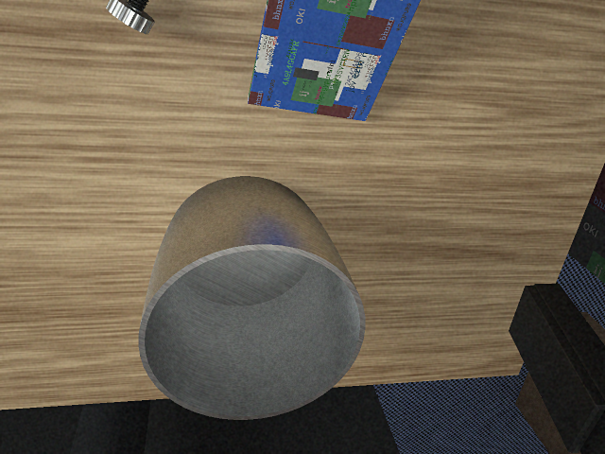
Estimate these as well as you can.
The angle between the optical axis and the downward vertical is 30°.
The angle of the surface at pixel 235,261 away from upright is 90°.
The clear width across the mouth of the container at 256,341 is 11.7 cm.
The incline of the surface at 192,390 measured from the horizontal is 90°.
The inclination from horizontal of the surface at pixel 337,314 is 88°.
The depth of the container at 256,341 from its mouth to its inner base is 9.9 cm.
